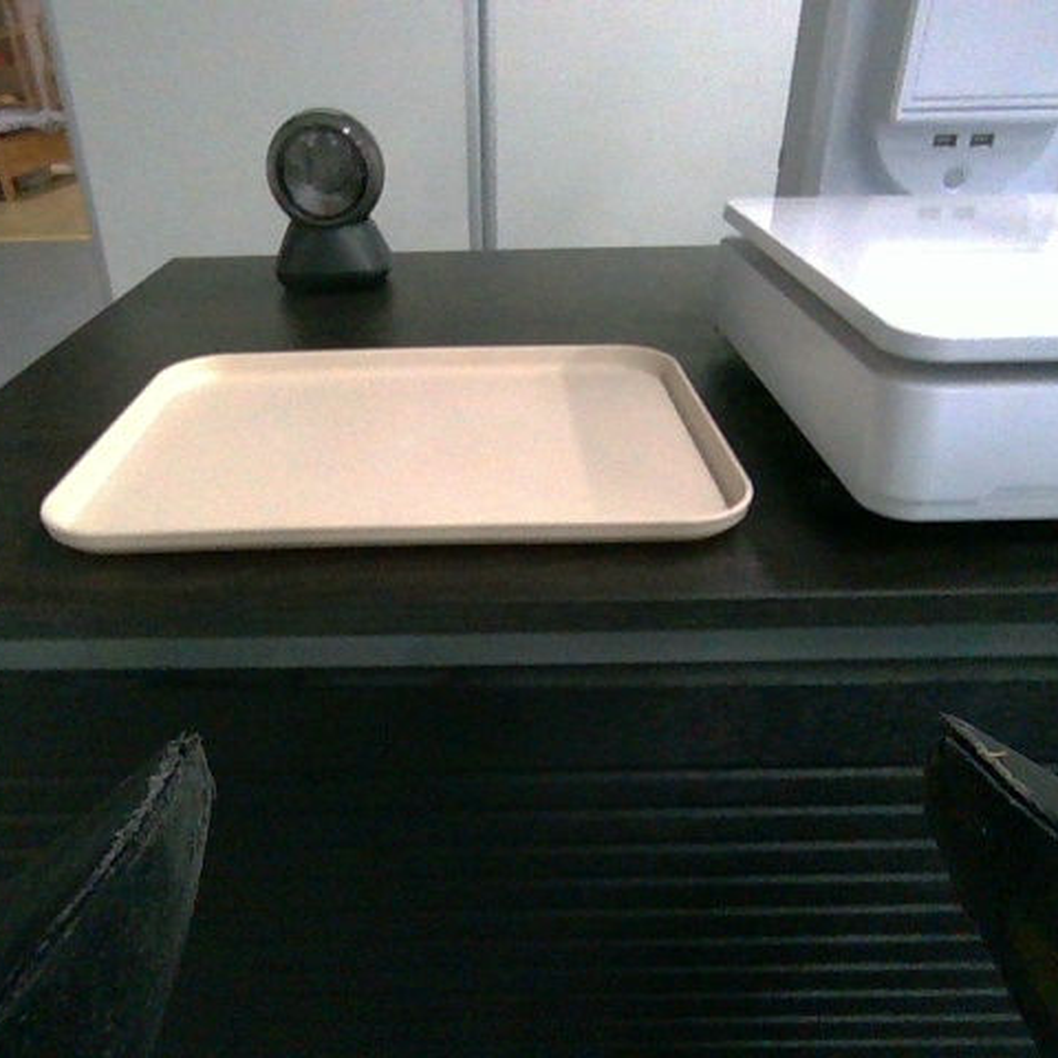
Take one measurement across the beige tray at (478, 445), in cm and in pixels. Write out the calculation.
Physical size ≈ 30.7 cm
Edges: (85, 454), (724, 440)
Apparent size = √((724 - 85)² + (454 - 440)²) = 639 px
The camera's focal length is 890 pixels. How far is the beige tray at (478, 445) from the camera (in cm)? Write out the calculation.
Depth = focal length · physical size / apparent size = 890 · 30.7 / 639 = 42.8 cm
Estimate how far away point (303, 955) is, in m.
0.411
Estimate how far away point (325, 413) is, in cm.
49.8
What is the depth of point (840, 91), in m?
0.595
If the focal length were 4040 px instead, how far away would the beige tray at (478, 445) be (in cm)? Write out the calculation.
Depth = focal length · physical size / apparent size = 4040 · 30.7 / 639 = 194.1 cm
